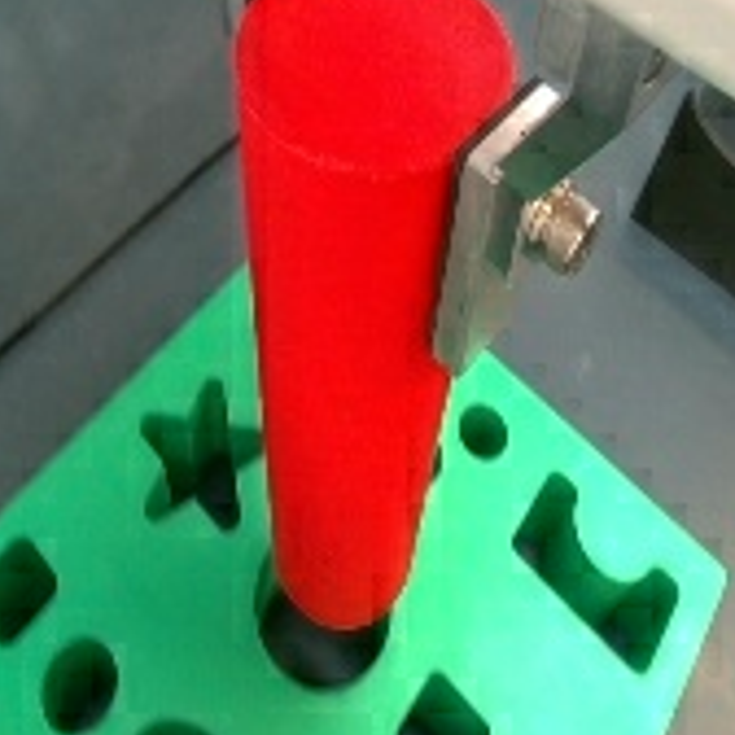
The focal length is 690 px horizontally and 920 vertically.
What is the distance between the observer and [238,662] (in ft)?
0.805

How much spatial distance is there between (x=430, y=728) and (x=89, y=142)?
0.285 m

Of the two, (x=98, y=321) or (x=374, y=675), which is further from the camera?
(x=98, y=321)

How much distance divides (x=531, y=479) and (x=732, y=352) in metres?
0.183

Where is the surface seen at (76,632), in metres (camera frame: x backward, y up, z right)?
(-0.242, -0.072, -0.106)

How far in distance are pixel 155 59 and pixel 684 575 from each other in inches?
13.23

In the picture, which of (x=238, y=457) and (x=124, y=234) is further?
(x=124, y=234)

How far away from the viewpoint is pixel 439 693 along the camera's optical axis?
0.860ft

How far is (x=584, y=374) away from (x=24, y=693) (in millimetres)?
295

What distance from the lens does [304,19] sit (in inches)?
4.85

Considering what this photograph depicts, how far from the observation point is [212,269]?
387 mm

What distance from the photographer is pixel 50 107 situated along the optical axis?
35.2 centimetres

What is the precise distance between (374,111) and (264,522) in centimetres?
18.1

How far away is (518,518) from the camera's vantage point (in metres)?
0.285

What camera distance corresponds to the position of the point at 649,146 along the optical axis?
47.6 centimetres

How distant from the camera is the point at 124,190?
38.2cm

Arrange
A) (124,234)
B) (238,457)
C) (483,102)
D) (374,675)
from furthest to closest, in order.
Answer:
(124,234)
(238,457)
(374,675)
(483,102)

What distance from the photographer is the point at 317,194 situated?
0.108 meters

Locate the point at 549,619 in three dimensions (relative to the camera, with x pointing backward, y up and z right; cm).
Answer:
(-26.8, -7.3, 6.9)

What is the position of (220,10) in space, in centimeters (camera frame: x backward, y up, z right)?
(-41.4, 16.4, -9.0)

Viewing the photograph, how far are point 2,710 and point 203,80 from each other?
0.942 ft

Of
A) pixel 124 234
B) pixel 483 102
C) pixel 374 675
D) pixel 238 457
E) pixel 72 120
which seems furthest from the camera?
pixel 124 234

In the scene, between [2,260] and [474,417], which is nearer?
[474,417]
